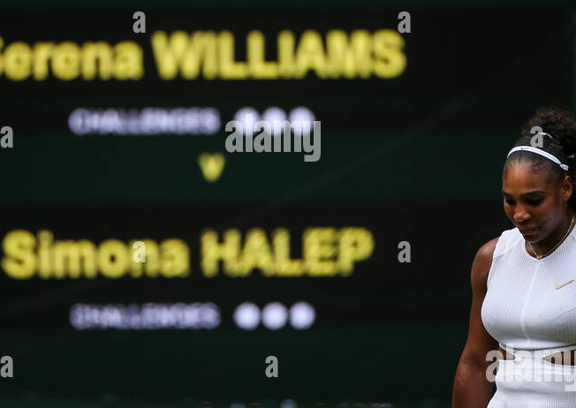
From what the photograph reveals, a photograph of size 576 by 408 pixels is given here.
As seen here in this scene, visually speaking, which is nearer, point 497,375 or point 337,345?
point 497,375

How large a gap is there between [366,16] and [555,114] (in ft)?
18.9

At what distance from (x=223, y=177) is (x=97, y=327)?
0.88m

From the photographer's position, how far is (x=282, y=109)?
12.4 m

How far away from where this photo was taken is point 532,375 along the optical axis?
6.37 meters

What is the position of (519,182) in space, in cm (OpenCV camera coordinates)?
(53, -5, 645)

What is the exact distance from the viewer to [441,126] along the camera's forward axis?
41.0 ft

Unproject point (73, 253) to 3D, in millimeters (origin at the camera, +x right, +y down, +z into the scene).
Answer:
(-940, 215, 12380)

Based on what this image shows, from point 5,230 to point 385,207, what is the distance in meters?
1.68

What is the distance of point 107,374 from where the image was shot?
12.3 metres

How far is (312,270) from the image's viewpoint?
40.6 feet

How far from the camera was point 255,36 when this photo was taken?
12493mm

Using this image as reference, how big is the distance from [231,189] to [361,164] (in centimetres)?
59

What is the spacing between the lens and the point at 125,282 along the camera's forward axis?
12.3 meters

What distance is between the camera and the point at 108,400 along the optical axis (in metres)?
11.9

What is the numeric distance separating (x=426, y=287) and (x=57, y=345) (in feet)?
5.35

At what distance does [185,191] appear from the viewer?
12.5 metres

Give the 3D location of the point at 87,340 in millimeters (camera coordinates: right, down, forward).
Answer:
(-878, 596, 12329)

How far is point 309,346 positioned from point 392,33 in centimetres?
143

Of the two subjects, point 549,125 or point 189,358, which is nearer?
point 549,125

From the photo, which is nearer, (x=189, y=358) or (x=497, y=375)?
(x=497, y=375)
